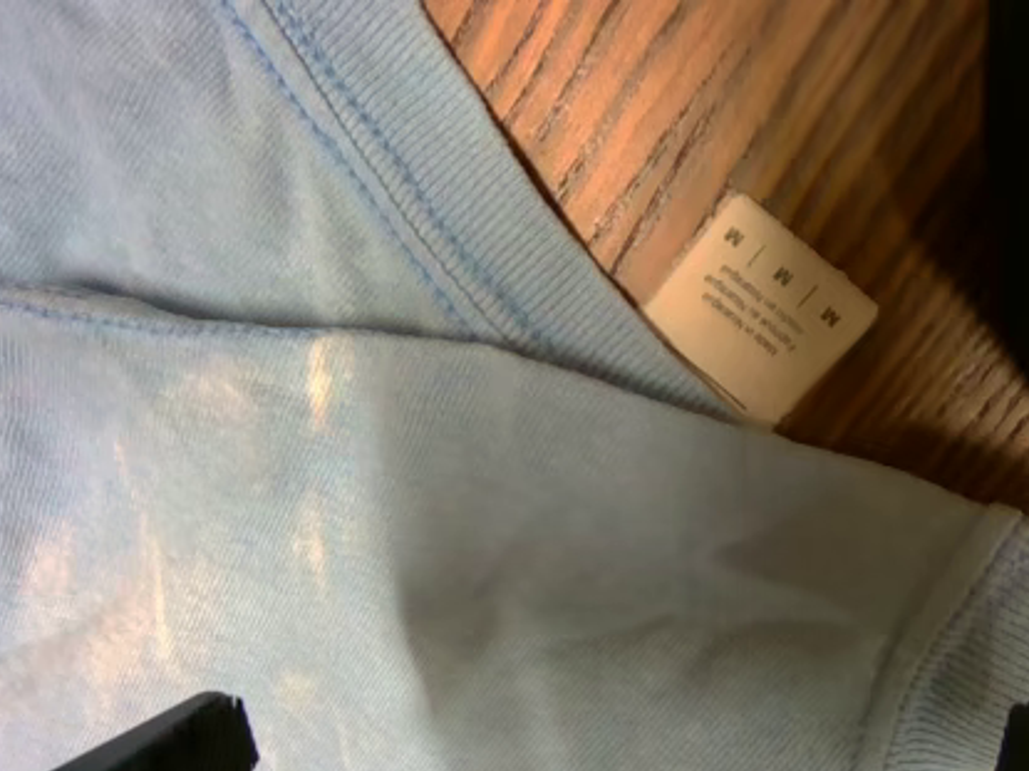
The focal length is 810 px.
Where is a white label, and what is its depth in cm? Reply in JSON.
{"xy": [762, 313], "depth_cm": 11.4}
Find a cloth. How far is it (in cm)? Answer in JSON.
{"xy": [338, 482], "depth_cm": 13.3}
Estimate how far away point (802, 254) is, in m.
0.111
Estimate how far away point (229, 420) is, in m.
0.133
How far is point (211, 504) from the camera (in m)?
0.139
